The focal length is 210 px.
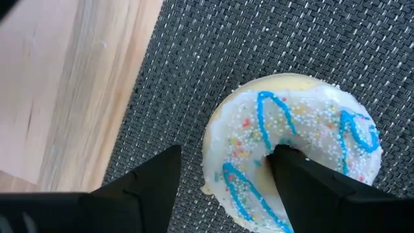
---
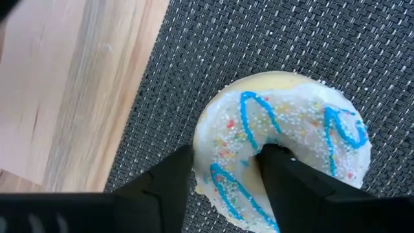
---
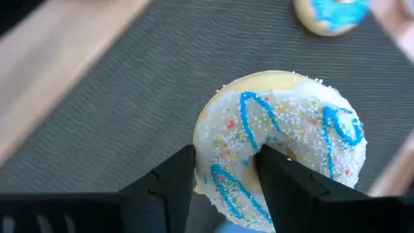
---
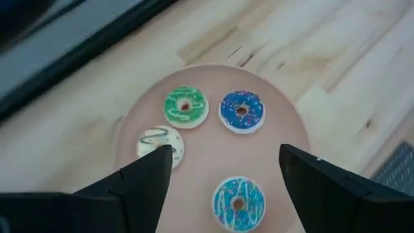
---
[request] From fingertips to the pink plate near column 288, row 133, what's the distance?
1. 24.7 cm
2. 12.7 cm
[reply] 2
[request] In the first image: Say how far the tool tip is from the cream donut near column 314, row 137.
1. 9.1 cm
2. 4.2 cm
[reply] 2
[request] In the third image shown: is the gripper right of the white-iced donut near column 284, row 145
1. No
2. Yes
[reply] 1
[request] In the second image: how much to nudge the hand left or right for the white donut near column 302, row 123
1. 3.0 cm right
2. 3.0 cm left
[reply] 1
